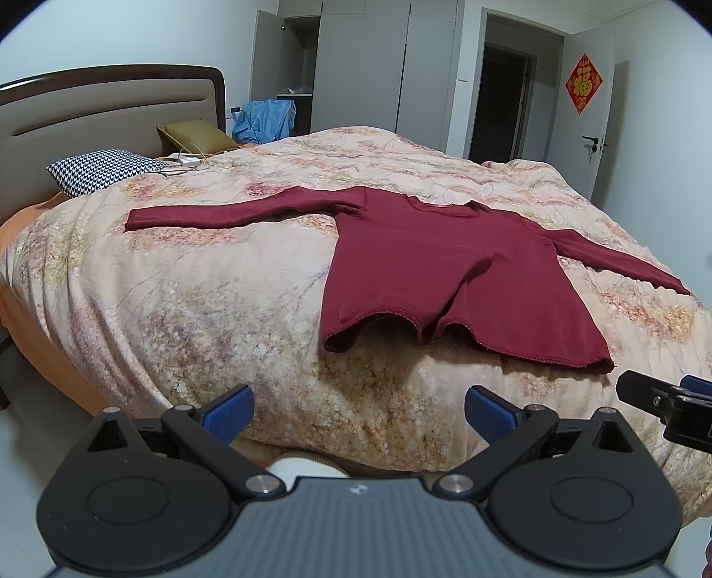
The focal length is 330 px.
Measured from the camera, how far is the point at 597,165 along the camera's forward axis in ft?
5.905

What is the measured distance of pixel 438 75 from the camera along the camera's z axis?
7.823ft

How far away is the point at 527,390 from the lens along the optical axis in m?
0.293

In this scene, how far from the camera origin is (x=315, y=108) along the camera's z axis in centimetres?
276.7

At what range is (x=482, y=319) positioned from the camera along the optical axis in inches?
13.38

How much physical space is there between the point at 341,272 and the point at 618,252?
0.684 metres

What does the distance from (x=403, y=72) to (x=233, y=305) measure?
3029 mm

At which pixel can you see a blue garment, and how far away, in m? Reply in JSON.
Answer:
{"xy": [268, 118], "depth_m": 2.409}

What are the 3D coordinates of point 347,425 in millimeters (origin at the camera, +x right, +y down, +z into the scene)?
(-11, 108, 293)

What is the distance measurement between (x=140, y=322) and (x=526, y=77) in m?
4.875

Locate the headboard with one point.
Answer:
[88, 107]

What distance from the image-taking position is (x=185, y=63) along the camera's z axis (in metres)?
1.567

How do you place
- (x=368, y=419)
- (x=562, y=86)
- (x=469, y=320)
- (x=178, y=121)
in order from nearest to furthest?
(x=368, y=419)
(x=469, y=320)
(x=178, y=121)
(x=562, y=86)

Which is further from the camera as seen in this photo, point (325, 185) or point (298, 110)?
point (298, 110)

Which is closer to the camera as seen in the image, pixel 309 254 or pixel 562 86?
pixel 309 254

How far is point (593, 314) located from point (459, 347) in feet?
0.817

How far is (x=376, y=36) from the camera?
89.02 inches

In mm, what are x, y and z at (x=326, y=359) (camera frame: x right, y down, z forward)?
(-31, 49, 316)

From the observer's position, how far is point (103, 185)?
2.573 ft

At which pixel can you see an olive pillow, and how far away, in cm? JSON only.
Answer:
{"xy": [196, 136], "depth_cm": 148.0}

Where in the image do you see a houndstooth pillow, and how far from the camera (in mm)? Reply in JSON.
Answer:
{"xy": [102, 170], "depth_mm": 815}

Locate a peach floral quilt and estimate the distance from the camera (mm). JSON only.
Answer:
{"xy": [201, 284], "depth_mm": 365}
